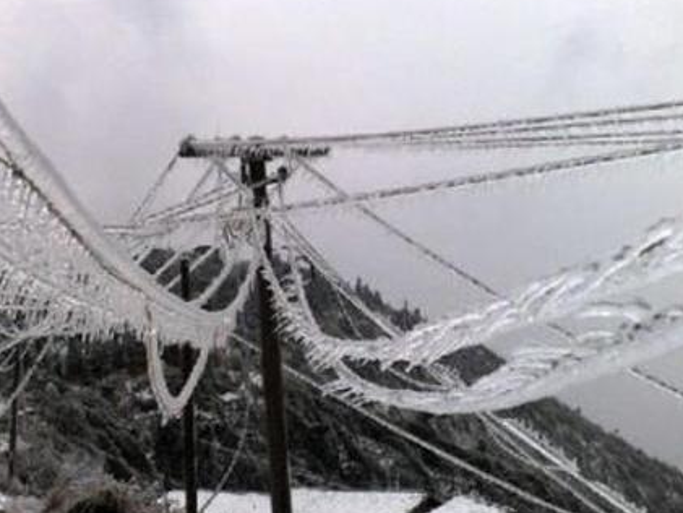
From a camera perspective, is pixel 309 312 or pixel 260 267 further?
pixel 260 267

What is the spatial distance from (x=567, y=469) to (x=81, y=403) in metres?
53.6

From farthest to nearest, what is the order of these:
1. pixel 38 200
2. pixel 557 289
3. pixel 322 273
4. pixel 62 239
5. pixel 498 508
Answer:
pixel 498 508 > pixel 322 273 > pixel 62 239 > pixel 38 200 > pixel 557 289

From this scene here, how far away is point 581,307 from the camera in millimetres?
1953

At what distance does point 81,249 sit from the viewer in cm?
335

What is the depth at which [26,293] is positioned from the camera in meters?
4.51

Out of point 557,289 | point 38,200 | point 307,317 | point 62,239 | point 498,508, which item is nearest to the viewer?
point 557,289

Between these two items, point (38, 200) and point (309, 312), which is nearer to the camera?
point (38, 200)

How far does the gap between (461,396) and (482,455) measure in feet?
242

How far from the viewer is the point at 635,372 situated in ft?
13.2

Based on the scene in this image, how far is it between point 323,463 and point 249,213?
59.9 m

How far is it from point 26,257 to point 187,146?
618cm

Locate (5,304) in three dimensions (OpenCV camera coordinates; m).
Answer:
(-1.80, 0.26, 5.24)

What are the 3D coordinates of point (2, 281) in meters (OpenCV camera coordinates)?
(-1.42, 0.10, 4.09)

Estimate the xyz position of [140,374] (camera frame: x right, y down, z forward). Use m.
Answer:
(-13.32, 7.79, 65.08)

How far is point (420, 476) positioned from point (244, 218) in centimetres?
6475

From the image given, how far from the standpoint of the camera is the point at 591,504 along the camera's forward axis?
488 centimetres

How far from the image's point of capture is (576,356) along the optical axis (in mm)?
2036

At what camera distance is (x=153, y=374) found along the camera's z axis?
21.5 feet

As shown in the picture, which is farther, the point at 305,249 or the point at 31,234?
the point at 305,249

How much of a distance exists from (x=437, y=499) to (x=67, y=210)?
3404 cm

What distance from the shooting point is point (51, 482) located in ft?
85.3

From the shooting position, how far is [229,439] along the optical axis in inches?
2340
